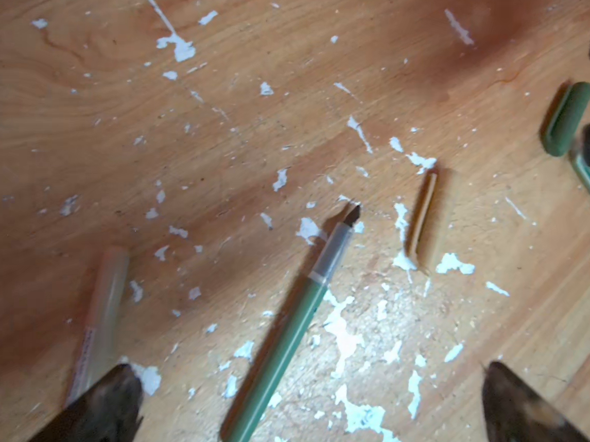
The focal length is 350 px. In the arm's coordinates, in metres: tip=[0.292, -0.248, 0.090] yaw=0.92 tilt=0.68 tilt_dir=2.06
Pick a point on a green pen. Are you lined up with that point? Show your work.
Green pen: pixel (287, 340)
Spot straight below the gripper: (251, 319)
Error right in the picture: about 0.016 m
Error up in the picture: about -0.009 m
Picture right, in the arm's axes = (cos(yaw), sin(yaw)) = (cos(0.92), sin(0.92)) = (0.606, 0.796)
Picture up, in the arm's axes = (-sin(yaw), cos(yaw)) = (-0.796, 0.606)
Move = error right * picture right + error up * picture up = 0.016 * (0.606, 0.796) + (-0.009) * (-0.796, 0.606) = (0.017, 0.007) m
Goal = tip + move = (0.292, -0.248) + (0.017, 0.007) = (0.309, -0.241) m
Length of the move = sqrt(0.017^2 + 0.007^2) = 0.018 m
Lined up (within 0.02 m)? 0.018 < 0.02, so yes
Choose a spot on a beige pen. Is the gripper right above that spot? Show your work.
Beige pen: pixel (101, 319)
Spot straight below the gripper: (251, 319)
Error right in the picture: about -0.063 m
Error up in the picture: about 0.006 m
Picture right, in the arm's axes = (cos(yaw), sin(yaw)) = (cos(0.92), sin(0.92)) = (0.606, 0.796)
Picture up, in the arm's axes = (-sin(yaw), cos(yaw)) = (-0.796, 0.606)
Move = error right * picture right + error up * picture up = -0.063 * (0.606, 0.796) + 0.006 * (-0.796, 0.606) = (-0.043, -0.047) m
Goal = tip + move = (0.292, -0.248) + (-0.043, -0.047) = (0.249, -0.295) m
Length of the move = sqrt((-0.043)^2 + (-0.047)^2) = 0.064 m
Lined up (within 0.02 m)? 0.064 >= 0.02, so no
